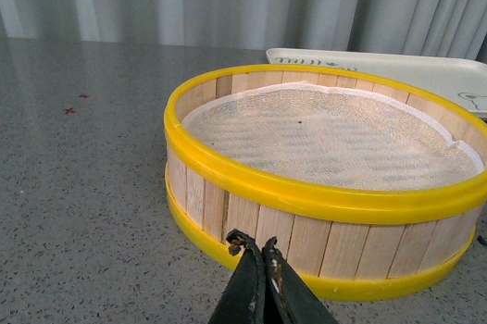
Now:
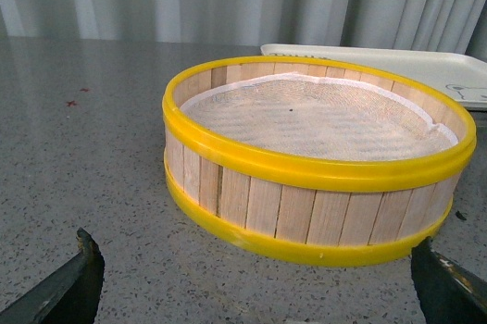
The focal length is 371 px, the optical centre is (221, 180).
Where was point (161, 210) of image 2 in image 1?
[161, 233]
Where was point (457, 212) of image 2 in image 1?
[479, 237]
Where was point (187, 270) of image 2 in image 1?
[189, 304]
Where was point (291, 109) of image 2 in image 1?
[299, 121]
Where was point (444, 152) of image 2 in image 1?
[472, 179]
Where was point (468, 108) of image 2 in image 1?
[485, 120]
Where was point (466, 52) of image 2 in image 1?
[477, 57]
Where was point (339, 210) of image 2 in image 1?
[357, 242]
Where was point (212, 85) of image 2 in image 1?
[217, 95]
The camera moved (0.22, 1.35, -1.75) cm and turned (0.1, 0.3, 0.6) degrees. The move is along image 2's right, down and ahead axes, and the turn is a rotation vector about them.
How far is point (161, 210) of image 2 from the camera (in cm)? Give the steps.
Same point in image 1: (161, 233)
Lens distortion: small
Corrected for the turn = (161, 233) rotated by (-0.1, -0.3, -0.6) degrees = (160, 234)
Shift in y = 234 − 210 = 24 px
Pixels from centre = 234 − 180 = 54 px
Depth = (focal length × move down − pixels from centre × move ahead) ÷ shift = (371 × 1.35 − 54 × (-1.75)) ÷ 24 = (500.85 − (-94.5)) ÷ 24 = 595.35 ÷ 24 = 24.8 cm
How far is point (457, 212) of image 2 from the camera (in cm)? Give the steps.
Same point in image 1: (479, 237)
Lens distortion: small
Corrected for the turn = (479, 237) rotated by (-0.1, -0.3, -0.6) degrees = (477, 235)
Shift in y = 235 − 212 = 23 px
Pixels from centre = 235 − 180 = 55 px
Depth = (focal length × move down − pixels from centre × move ahead) ÷ shift = (371 × 1.35 − 55 × (-1.75)) ÷ 23 = (500.85 − (-96.25)) ÷ 23 = 597.1 ÷ 23 = 26.0 cm
